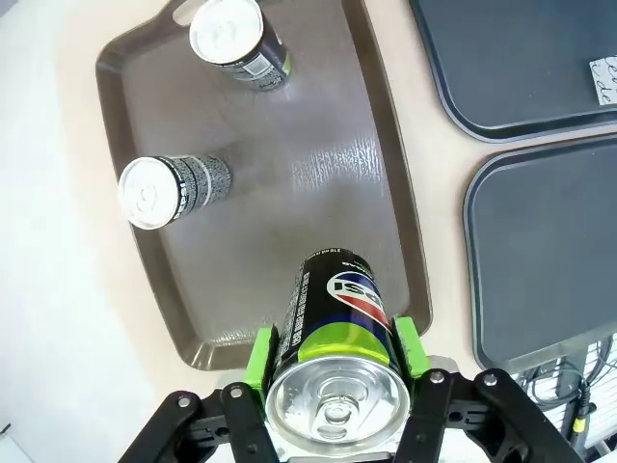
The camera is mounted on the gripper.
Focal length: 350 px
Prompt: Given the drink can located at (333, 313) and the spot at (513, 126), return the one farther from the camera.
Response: For the drink can located at (333, 313) versus the spot at (513, 126), the deeper object is the spot at (513, 126).

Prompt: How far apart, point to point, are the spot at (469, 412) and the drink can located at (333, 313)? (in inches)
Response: A string stretched from the spot at (469, 412) to the drink can located at (333, 313) would measure 2.3 inches.

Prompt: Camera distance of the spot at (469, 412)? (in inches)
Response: The camera is separated from the spot at (469, 412) by 3.6 inches.

